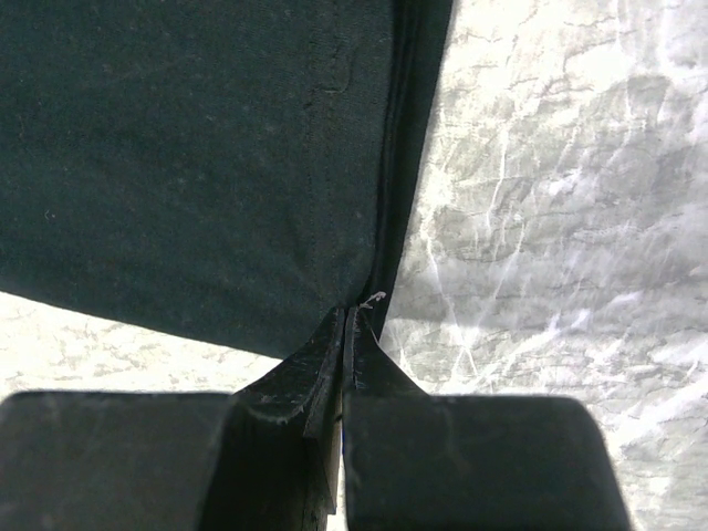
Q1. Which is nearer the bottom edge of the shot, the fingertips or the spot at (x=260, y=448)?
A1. The spot at (x=260, y=448)

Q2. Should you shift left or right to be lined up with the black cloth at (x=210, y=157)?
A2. Left

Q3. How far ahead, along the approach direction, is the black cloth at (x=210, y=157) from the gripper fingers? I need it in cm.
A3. 2.9 centimetres

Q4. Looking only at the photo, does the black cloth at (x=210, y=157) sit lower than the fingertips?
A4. No

